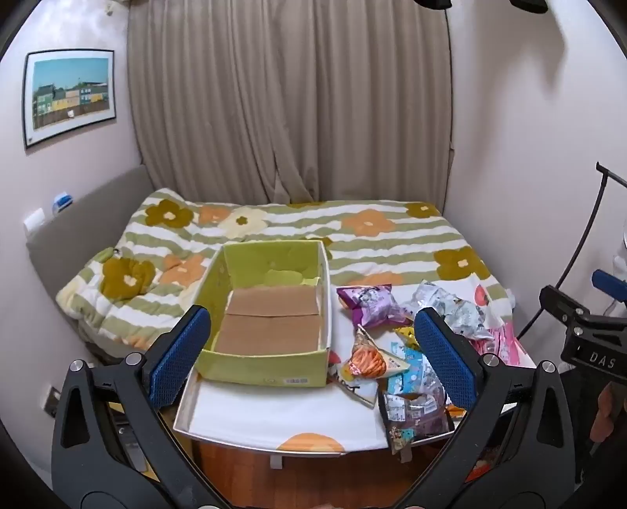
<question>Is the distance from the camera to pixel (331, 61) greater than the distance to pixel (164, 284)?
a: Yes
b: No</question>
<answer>a</answer>
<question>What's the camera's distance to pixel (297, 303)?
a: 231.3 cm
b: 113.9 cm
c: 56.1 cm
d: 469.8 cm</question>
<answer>c</answer>
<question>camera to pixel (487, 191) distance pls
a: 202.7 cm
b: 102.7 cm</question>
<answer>b</answer>
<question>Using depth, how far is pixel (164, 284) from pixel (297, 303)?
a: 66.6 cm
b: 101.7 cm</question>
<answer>a</answer>
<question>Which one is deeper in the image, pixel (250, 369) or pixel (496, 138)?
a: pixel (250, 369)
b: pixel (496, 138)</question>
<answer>b</answer>
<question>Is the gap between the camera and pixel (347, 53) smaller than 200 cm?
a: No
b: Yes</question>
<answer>b</answer>
